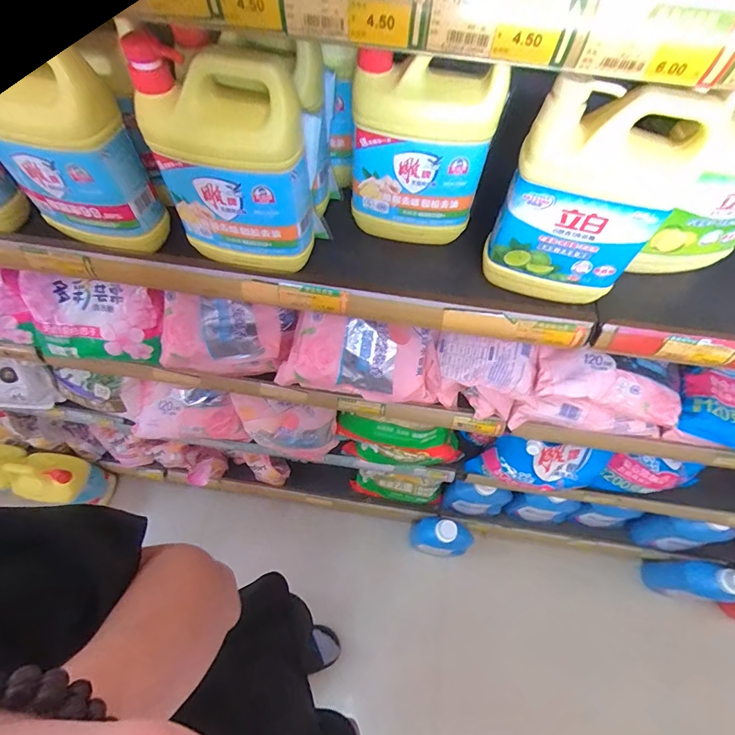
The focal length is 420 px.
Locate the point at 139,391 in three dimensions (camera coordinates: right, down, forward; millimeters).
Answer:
(-559, 59, 1024)

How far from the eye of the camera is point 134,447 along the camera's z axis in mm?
1229

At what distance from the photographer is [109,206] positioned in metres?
0.445

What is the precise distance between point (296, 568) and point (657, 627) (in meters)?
1.161

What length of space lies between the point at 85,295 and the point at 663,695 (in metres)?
1.854

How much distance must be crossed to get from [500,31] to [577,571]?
1485mm

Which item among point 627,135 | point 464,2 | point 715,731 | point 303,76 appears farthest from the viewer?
point 715,731

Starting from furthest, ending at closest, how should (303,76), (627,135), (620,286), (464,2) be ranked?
(620,286)
(303,76)
(627,135)
(464,2)

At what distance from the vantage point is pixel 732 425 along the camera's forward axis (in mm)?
679

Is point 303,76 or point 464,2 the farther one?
point 303,76

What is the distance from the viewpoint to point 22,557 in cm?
24.3

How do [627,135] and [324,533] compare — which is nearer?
[627,135]

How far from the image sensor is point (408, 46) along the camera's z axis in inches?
10.79

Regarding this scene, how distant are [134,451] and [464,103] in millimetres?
1289

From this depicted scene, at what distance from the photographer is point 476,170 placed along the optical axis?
0.449m

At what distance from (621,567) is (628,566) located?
21 mm

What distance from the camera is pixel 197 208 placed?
1.440ft

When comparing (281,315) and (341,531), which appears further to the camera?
(341,531)

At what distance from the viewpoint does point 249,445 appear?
1.104 metres

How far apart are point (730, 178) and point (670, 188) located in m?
0.108

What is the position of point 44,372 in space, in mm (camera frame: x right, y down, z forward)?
(-782, 11, 1010)

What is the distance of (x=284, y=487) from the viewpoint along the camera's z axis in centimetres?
138.2

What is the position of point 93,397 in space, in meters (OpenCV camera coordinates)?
(-0.667, 0.073, 1.014)
